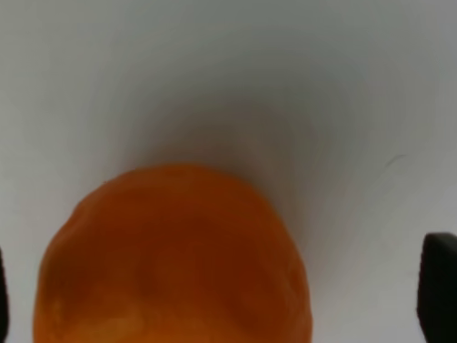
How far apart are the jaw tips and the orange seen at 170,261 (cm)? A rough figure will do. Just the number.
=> 1
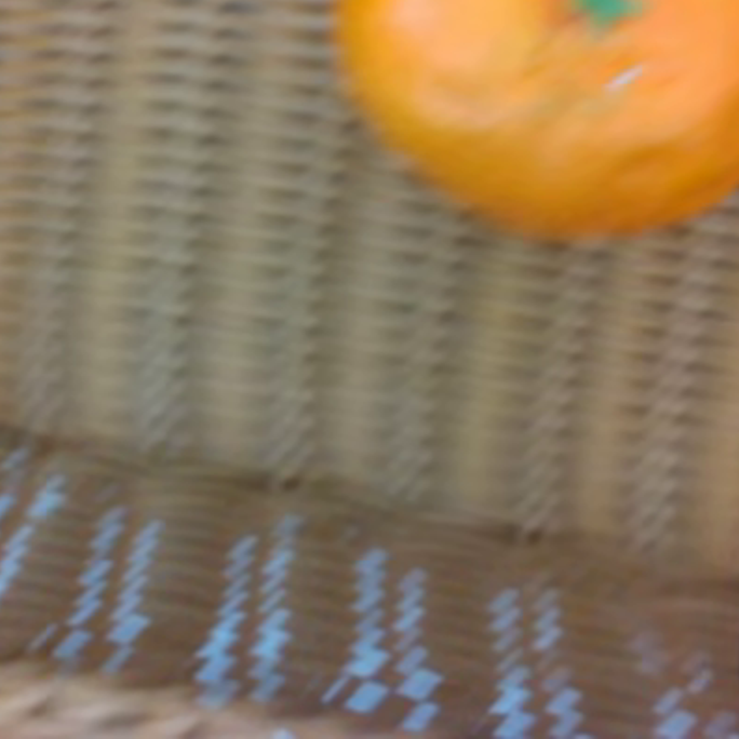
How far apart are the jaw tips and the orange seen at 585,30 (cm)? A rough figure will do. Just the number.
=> 8
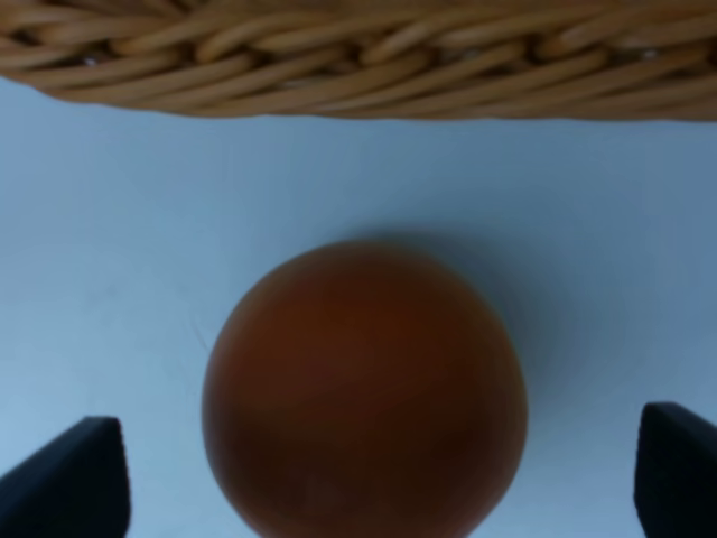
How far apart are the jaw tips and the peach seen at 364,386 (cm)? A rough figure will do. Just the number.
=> 1
